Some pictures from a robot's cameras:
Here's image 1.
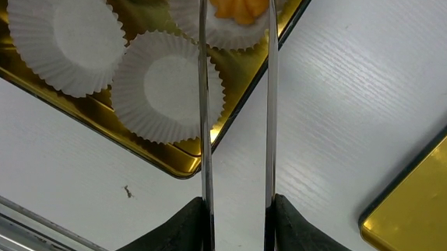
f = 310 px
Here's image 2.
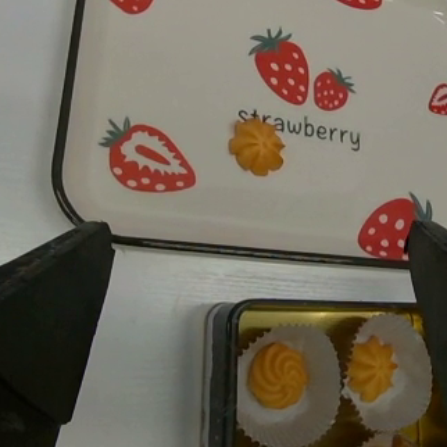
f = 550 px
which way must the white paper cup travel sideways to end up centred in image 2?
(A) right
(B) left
(B)
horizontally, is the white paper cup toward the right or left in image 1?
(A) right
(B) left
(B)
